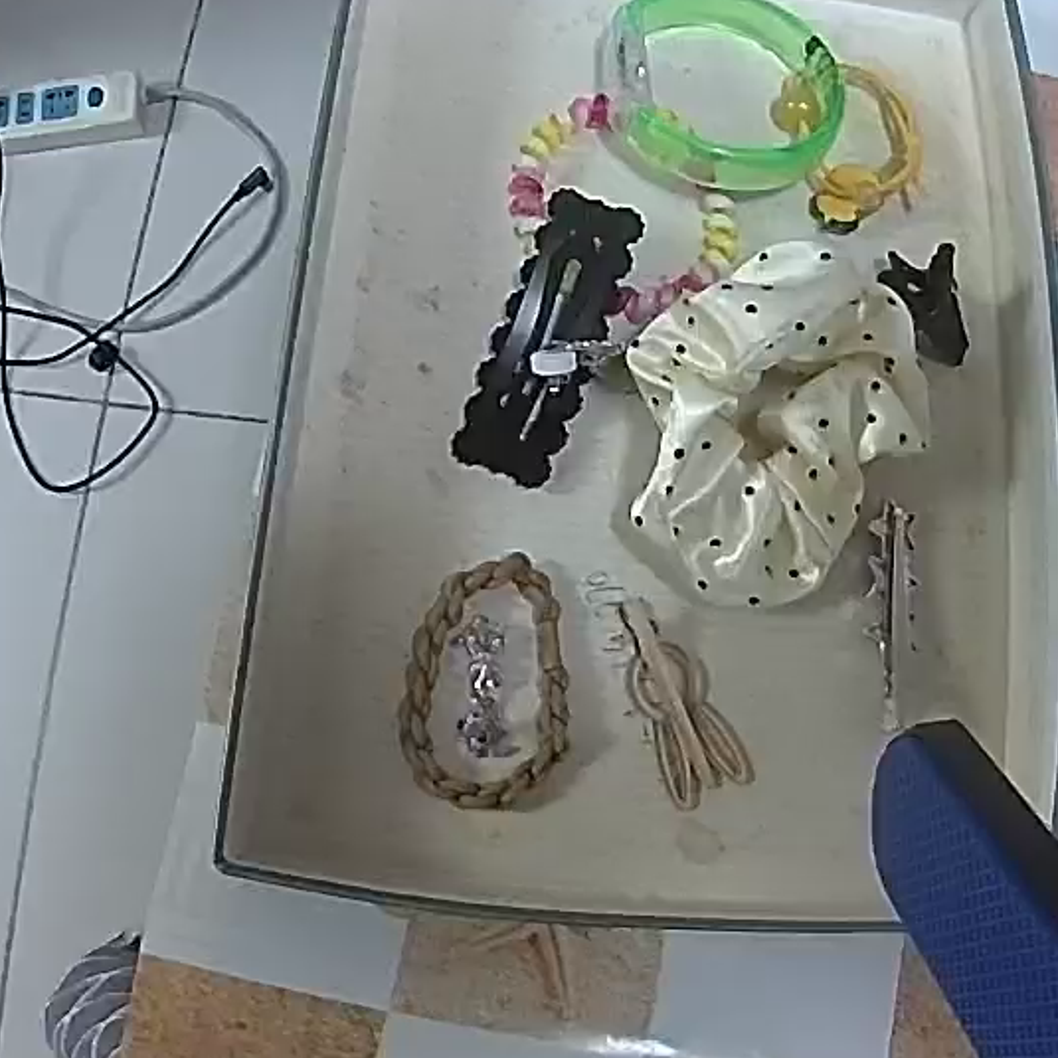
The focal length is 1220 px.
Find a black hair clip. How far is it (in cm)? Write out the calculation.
Location: (540, 339)
Edge pixels: (498, 475), (604, 202)
Span in pixels = sqrt((604 - 498)^2 + (475 - 202)^2) = 293 px
Physical span: about 8.1 cm
Distance = focal length * physical span / span in pixels = 1220 * 8.1 / 293 = 33.7 cm
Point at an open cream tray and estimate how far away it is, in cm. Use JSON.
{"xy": [333, 410], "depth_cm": 33.7}
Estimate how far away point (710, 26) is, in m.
0.371
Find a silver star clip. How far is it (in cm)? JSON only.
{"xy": [894, 586], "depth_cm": 30.7}
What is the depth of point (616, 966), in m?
0.281
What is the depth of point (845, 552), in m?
0.312
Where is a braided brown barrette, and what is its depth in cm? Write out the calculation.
Location: (481, 683)
Edge pixels: (476, 566), (489, 807)
Span in pixels = sqrt((489 - 476)^2 + (807 - 566)^2) = 241 px
Physical span: about 6.2 cm
Distance = focal length * physical span / span in pixels = 1220 * 6.2 / 241 = 31.4 cm
